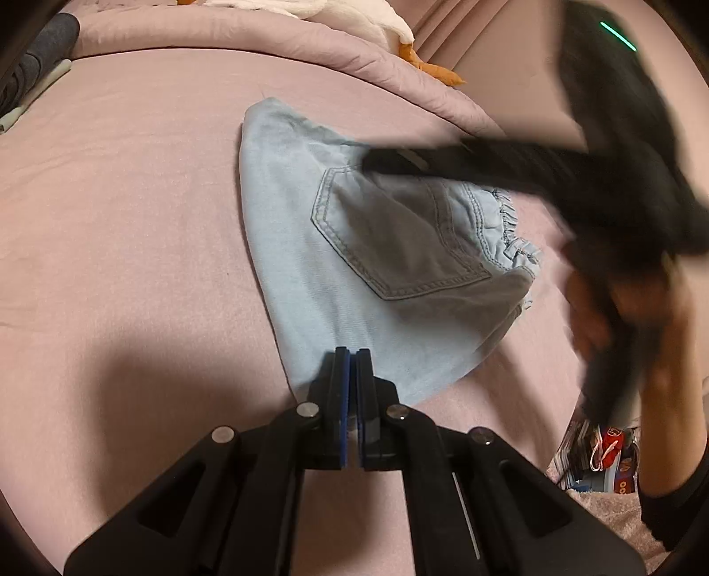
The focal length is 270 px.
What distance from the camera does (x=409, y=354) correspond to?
14.8 centimetres

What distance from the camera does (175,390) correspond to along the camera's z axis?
0.272 feet

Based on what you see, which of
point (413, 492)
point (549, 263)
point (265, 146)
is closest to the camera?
point (413, 492)

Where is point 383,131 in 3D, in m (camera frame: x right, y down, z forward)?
(0.036, -0.202, 0.300)

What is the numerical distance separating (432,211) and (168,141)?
0.694 ft

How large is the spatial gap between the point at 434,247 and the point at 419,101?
477mm

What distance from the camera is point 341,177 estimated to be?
0.631 ft

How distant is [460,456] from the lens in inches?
2.50

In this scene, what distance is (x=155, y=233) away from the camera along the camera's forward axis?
106 millimetres

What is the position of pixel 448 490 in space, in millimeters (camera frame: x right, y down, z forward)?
(21, 45, 48)

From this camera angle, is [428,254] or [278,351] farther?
[428,254]

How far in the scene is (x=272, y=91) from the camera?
236 millimetres

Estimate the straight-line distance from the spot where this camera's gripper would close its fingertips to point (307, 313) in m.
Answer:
0.033

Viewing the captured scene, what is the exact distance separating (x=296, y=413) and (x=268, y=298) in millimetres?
63

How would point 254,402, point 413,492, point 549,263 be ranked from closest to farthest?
point 413,492
point 254,402
point 549,263

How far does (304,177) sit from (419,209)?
94 millimetres

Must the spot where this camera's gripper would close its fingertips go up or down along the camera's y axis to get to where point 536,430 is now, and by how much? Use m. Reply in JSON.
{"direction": "down", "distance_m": 0.086}

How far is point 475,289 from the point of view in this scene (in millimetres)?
185

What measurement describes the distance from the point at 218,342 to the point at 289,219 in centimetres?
8.3

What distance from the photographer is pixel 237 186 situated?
146 millimetres

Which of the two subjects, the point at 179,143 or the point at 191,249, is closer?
the point at 191,249

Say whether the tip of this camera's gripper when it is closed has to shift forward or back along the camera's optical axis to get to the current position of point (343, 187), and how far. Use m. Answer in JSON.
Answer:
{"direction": "forward", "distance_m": 0.056}

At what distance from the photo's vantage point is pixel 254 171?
152 mm

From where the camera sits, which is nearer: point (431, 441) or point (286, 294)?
point (431, 441)

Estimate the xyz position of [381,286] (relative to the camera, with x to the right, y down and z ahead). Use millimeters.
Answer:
(15, -3, 160)

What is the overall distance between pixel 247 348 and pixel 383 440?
0.067m

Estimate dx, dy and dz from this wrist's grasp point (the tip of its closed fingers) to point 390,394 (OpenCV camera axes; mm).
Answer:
(13, 2, -38)
